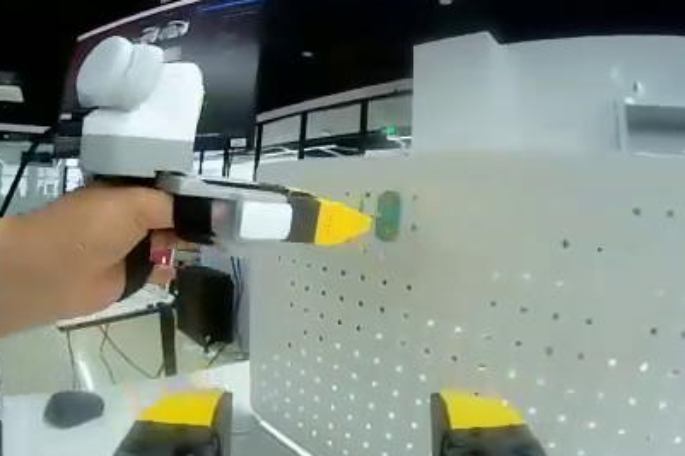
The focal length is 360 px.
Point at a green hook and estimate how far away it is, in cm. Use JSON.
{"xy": [388, 214], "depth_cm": 31.8}
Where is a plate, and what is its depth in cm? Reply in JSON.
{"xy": [612, 318], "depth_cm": 17.9}
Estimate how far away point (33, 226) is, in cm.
13.8
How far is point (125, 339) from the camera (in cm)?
243.3
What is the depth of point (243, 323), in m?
2.589
